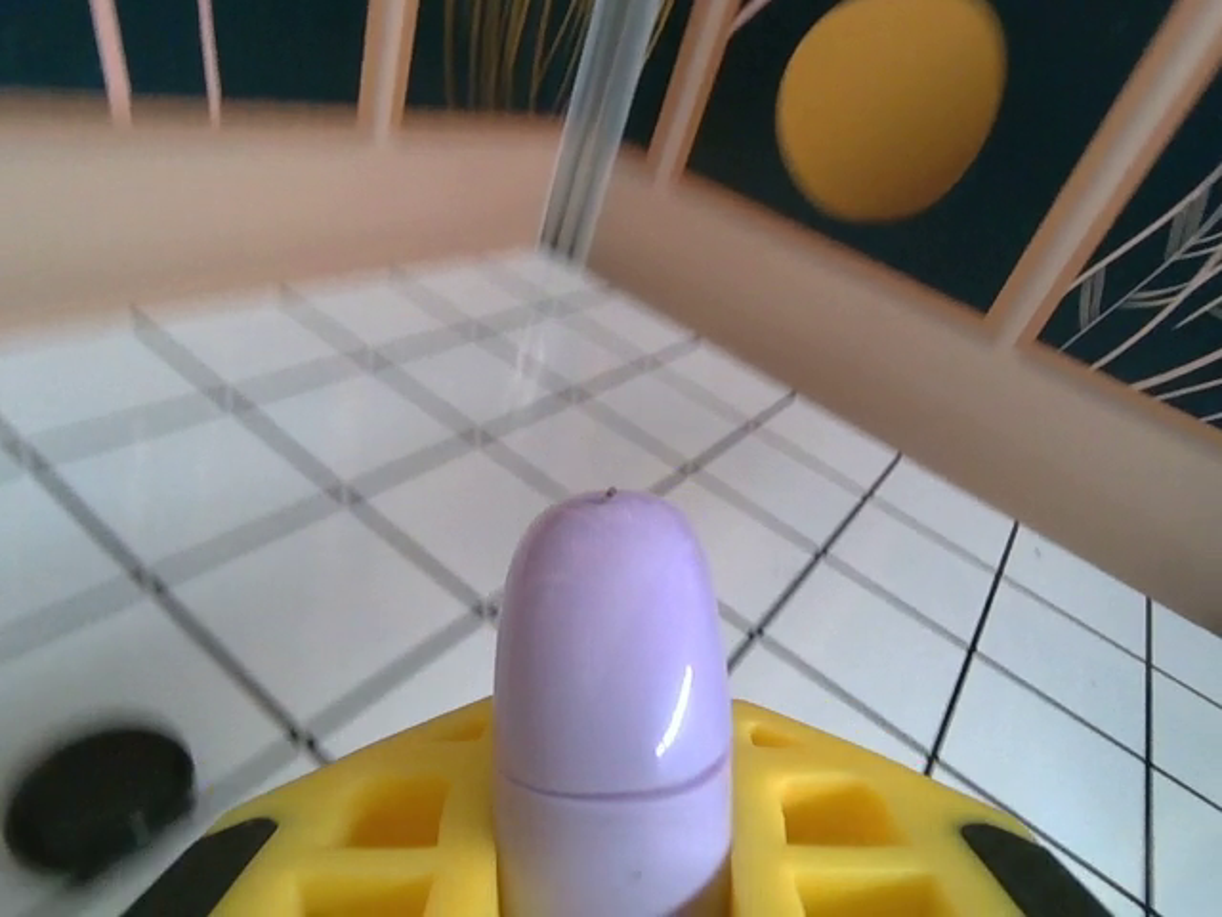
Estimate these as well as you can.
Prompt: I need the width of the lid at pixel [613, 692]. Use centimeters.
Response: 2.0 cm

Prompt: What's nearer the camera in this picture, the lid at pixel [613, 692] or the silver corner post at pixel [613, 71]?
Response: the lid

